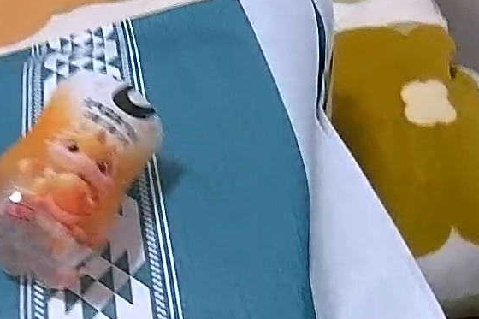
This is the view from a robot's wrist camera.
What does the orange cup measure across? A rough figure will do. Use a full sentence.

The physical width of the orange cup comes out to 5 centimetres.

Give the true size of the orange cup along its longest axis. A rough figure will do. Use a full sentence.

The span of the orange cup along its longest direction is 10 centimetres.

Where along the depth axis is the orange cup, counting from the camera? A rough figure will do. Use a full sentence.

The orange cup is at a depth of 25 centimetres.

